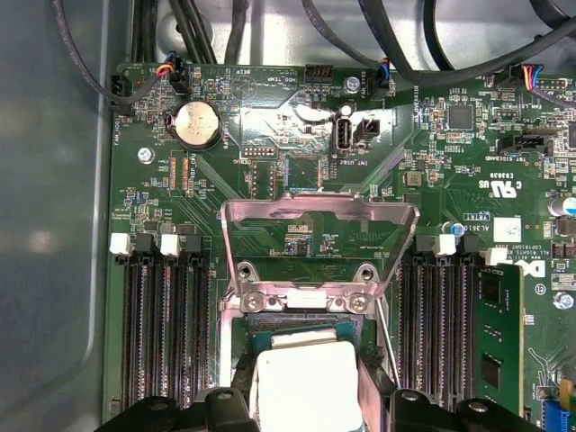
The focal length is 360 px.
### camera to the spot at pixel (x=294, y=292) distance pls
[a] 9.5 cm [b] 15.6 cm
[b]

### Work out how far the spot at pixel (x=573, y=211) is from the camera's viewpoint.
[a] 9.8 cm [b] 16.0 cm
[b]

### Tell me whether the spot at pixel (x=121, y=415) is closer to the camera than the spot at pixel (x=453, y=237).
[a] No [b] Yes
[b]

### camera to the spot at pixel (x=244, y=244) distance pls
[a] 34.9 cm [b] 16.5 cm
[b]

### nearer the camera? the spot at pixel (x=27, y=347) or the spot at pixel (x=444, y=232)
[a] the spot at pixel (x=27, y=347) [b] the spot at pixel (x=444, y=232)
[a]

